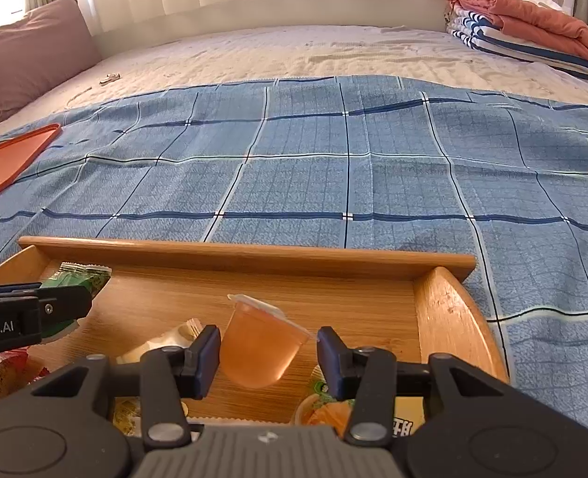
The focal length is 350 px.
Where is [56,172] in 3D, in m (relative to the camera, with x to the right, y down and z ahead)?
(-0.314, -0.092, 0.379)

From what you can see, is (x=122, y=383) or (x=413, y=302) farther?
(x=413, y=302)

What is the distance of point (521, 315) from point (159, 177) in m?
0.354

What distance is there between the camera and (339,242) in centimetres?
26.1

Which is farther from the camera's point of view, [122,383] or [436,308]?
[436,308]

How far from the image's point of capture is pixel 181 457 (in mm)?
47

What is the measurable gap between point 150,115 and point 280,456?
54.6 cm

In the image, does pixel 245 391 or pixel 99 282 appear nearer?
pixel 245 391

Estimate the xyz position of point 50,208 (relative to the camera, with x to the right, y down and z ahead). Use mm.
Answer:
(-270, -37, 319)

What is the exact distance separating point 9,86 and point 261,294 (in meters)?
1.314

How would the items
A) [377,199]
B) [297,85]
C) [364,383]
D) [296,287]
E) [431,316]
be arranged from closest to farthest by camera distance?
1. [364,383]
2. [431,316]
3. [296,287]
4. [377,199]
5. [297,85]

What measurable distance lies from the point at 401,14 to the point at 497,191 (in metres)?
1.173

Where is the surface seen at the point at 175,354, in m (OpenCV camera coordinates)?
(-0.033, 0.033, 0.090)

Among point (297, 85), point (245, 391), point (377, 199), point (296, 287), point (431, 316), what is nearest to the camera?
point (245, 391)

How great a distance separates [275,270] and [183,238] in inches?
3.71

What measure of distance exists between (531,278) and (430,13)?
4.288 feet

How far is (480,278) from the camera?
219mm

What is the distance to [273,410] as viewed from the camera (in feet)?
0.522

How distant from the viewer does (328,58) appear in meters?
0.725

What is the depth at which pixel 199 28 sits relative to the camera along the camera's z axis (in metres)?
1.218

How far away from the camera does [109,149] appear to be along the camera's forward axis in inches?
15.90

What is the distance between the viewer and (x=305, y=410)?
148 millimetres

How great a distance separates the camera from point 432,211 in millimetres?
283
